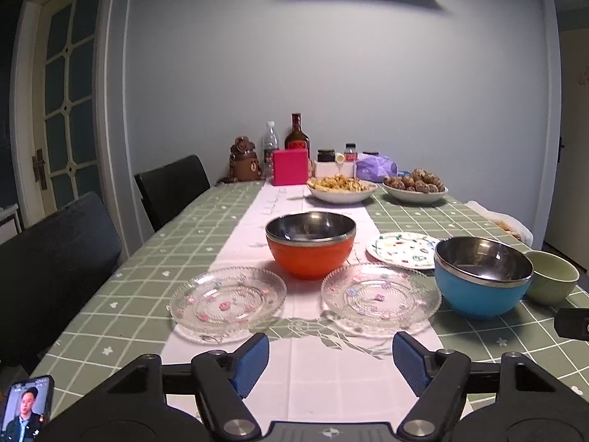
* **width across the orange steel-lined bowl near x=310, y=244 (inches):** 4.3
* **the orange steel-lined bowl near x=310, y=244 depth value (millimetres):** 369
